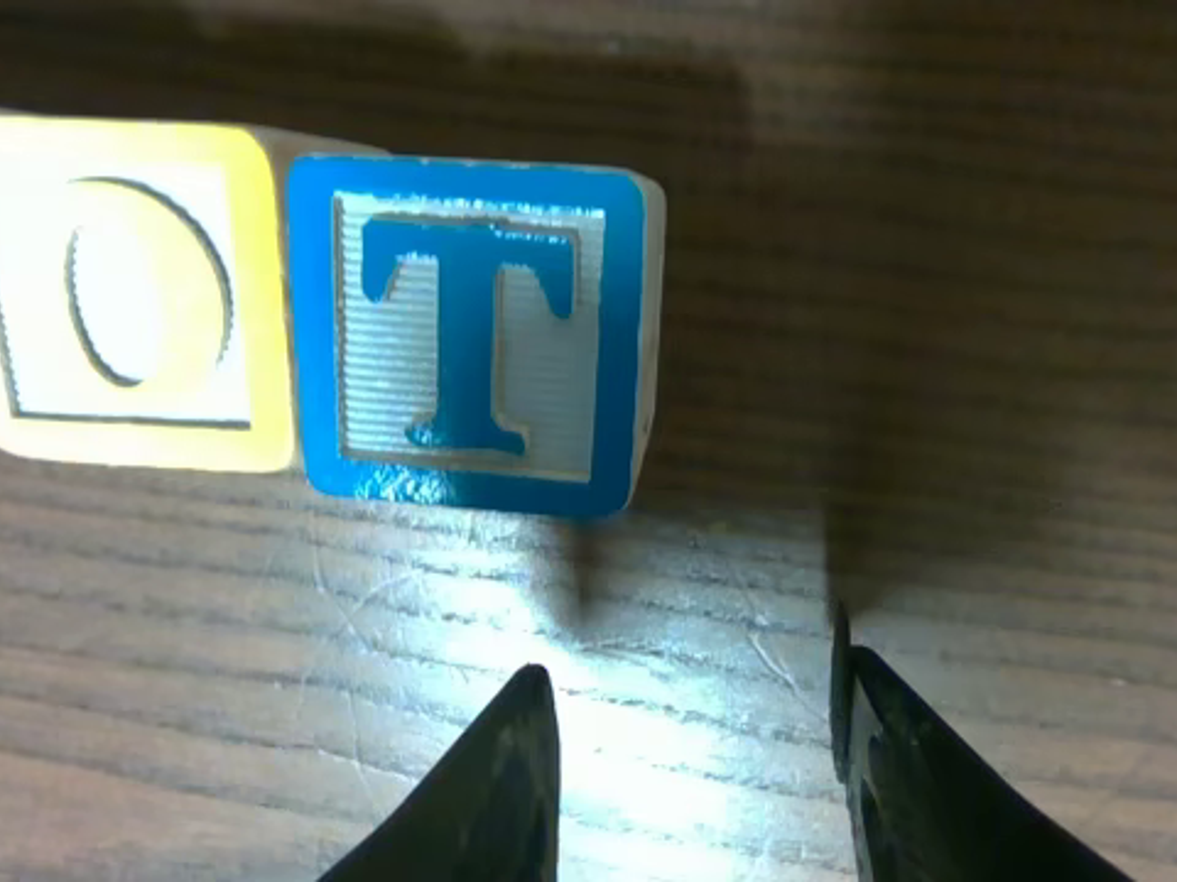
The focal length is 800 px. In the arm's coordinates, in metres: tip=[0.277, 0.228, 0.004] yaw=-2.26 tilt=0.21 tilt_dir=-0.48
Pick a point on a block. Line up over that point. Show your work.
Block: pixel (472, 265)
Going straight down, the gripper lands at: (683, 665)
Offset right in the picture ≈ -0.016 m
Offset up in the picture ≈ 0.054 m
Picture right, in the arm's axes = (cos(yaw), sin(yaw)) = (cos(-2.26), sin(-2.26)) = (-0.636, -0.772)
Picture up, in the arm's axes = (-sin(yaw), cos(yaw)) = (0.772, -0.636)
Move = offset right · picture right + offset up · picture up = -0.016 · (-0.636, -0.772) + 0.054 · (0.772, -0.636) = (0.052, -0.022) m
Target = tip + move = (0.277, 0.228) + (0.052, -0.022) = (0.329, 0.206) m
Length of the move = √(0.052² + (-0.022)²) = 0.056 m
Lined up before the move (within 0.02 m)? 0.056 ≥ 0.02, so no
